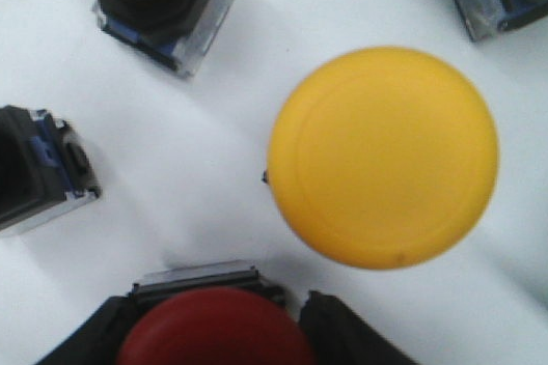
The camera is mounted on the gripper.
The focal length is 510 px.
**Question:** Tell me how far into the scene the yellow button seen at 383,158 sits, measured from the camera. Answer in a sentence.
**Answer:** From the viewpoint of this photo, the yellow button seen at 383,158 is 3.4in away.

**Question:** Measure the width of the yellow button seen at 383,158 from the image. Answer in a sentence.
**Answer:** Side to side, the width of the yellow button seen at 383,158 is about 1.5in.

